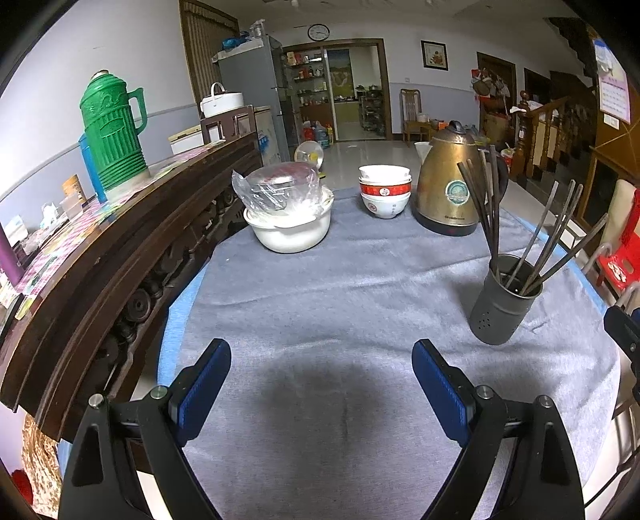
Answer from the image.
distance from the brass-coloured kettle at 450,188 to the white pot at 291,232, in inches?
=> About 12.7 in.
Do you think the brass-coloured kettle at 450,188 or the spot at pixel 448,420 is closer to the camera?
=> The spot at pixel 448,420.
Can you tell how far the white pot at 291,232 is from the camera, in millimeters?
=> About 439 mm.
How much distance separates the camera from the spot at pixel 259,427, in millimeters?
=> About 240 mm.
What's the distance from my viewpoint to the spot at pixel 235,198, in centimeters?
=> About 69.6 cm.
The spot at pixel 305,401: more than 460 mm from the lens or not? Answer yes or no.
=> No.
